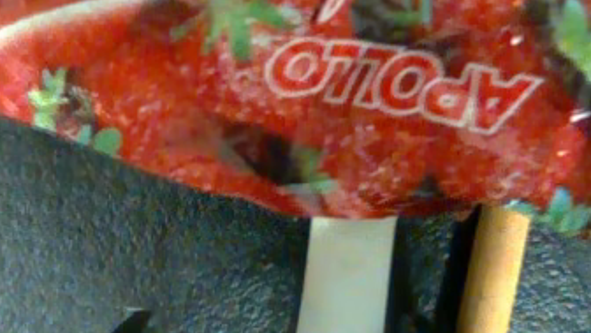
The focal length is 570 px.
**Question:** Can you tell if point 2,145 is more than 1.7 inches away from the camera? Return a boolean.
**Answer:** True

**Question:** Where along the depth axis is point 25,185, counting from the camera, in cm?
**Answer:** Around 9.8 centimeters.

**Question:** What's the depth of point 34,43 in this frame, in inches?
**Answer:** Around 3.1 inches.

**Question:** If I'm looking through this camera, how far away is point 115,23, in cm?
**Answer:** Around 7.8 centimeters.

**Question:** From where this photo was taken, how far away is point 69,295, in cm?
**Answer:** Around 10.3 centimeters.

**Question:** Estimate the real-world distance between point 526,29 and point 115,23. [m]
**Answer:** Around 0.054 meters.

